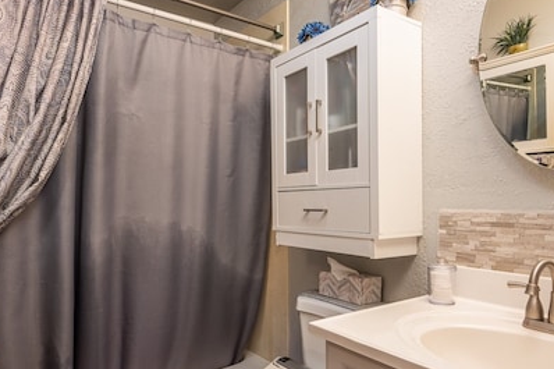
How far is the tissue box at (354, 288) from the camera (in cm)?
145.1
